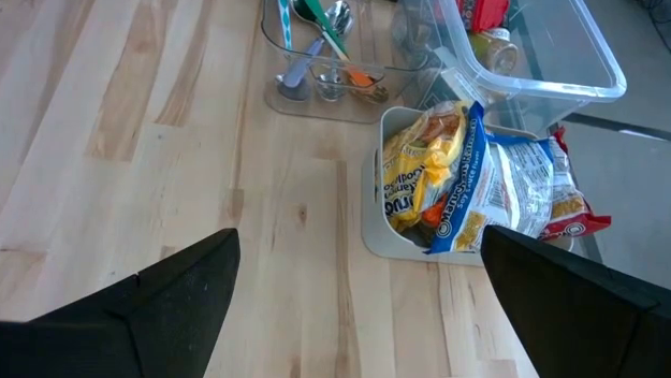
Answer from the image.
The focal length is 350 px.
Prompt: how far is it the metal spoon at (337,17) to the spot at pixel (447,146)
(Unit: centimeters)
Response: 28

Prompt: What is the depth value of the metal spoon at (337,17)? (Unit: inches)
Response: 19

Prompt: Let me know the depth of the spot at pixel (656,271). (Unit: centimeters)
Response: 162

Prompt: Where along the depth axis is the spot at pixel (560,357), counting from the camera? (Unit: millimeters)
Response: 76

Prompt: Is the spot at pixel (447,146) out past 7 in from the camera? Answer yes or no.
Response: Yes

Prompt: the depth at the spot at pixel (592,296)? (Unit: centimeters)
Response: 7

